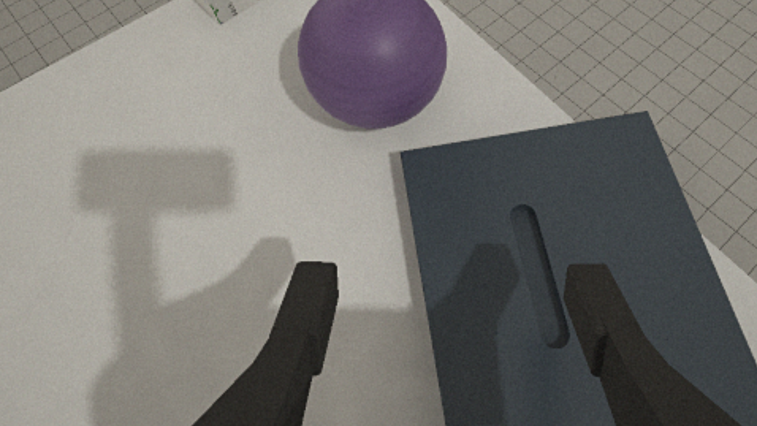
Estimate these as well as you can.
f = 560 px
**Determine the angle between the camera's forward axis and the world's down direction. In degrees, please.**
24

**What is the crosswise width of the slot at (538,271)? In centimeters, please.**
0.9

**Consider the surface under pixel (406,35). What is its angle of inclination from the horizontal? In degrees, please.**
38

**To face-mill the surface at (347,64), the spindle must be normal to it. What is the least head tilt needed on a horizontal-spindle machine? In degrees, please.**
42

